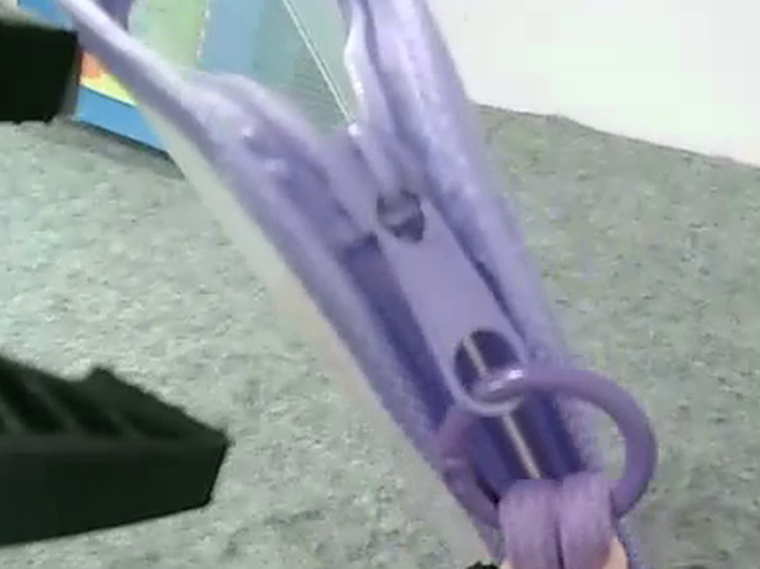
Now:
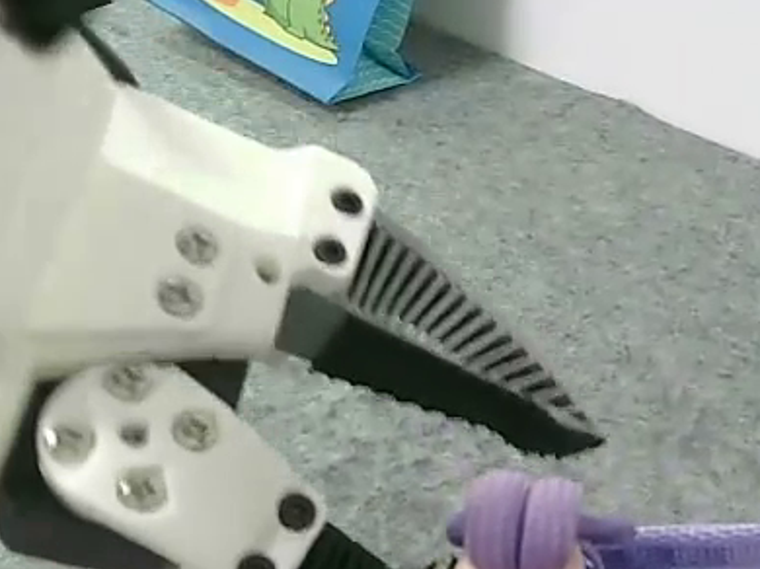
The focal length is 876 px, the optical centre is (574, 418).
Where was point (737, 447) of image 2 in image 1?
[746, 512]
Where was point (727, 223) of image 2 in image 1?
[691, 234]
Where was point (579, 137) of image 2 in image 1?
[508, 163]
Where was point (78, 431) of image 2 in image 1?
out of view
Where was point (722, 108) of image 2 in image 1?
[665, 105]
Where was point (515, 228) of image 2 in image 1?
hidden
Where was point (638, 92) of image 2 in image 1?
[568, 103]
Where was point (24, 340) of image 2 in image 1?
out of view
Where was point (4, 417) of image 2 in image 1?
out of view
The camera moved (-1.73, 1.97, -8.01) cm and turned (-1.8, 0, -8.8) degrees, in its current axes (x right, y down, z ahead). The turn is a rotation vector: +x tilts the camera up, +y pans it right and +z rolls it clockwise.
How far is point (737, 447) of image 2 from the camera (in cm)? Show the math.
Match in image 1: (746, 512)
Lens distortion: small
Without the rotation = (746, 512) rotated by (1.8, 0, 8.8) degrees = (731, 509)
Disparity in y = 509 - 447 = 62 px
Pixels from centre = 509 - 418 = 91 px
Depth = (focal length * move down - pixels from centre * move ahead) / disparity = (876 * 1.97 - 91 * (-8.01)) / 62 = (1725.72 - (-728.91)) / 62 = 2454.63 / 62 = 39.6 cm
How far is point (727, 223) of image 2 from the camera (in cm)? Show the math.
Match in image 1: (691, 234)
Lens distortion: small
Without the rotation = (691, 234) rotated by (1.8, 0, 8.8) degrees = (721, 225)
Disparity in x = 721 - 727 = -6 px, too small to triangulate
Depth: about 51.6 cm
